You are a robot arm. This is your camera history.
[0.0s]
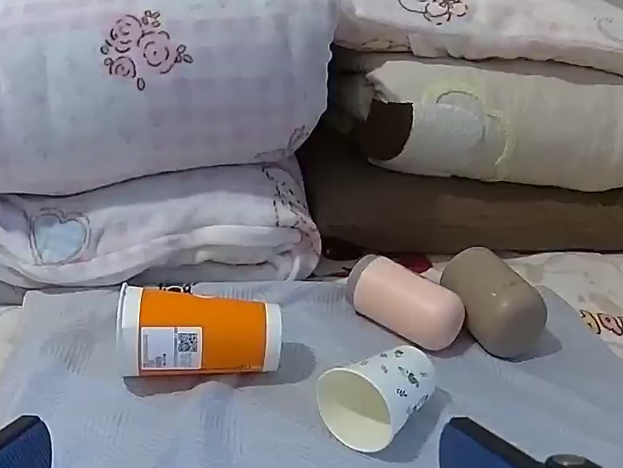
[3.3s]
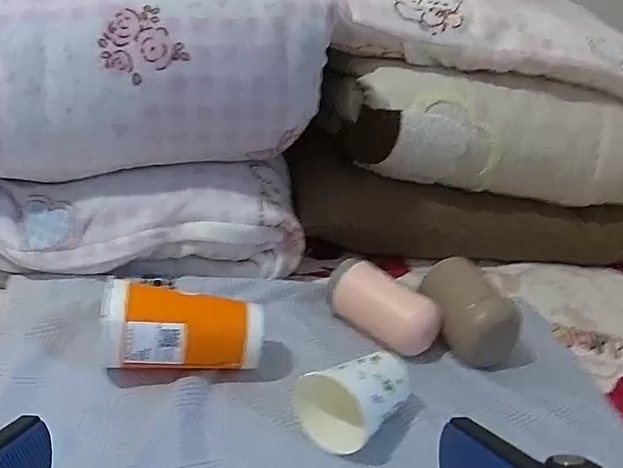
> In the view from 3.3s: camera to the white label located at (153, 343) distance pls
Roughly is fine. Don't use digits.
forty-nine centimetres
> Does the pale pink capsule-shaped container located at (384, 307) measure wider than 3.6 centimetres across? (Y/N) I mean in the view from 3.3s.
Y
